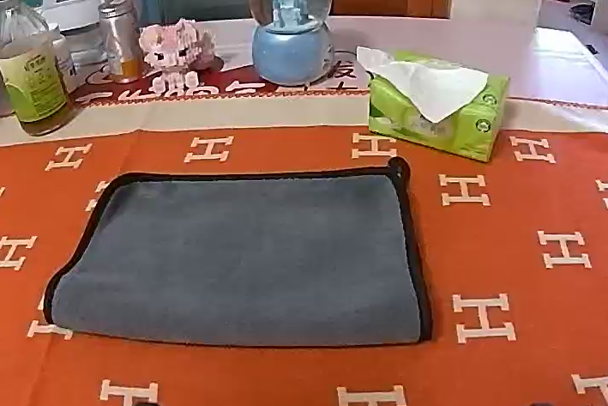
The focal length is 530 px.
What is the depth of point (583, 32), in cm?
256.5
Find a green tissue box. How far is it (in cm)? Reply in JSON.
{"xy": [467, 131], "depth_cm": 49.6}
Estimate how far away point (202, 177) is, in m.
0.491
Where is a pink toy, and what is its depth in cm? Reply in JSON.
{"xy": [177, 50], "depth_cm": 59.1}
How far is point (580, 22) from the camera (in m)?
2.654
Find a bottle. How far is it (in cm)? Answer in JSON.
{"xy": [24, 42], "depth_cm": 48.0}
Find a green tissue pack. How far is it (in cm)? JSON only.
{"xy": [410, 81], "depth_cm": 49.3}
